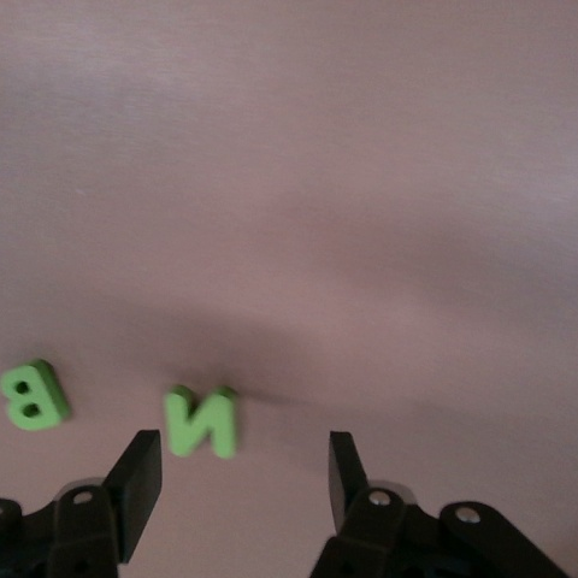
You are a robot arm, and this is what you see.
I need to line up with the small green letter at pixel (36, 406). How far sideways?

left by 10.3 cm

What's the z-distance of the small green letter at pixel (36, 406) from the camera?

22.2 cm

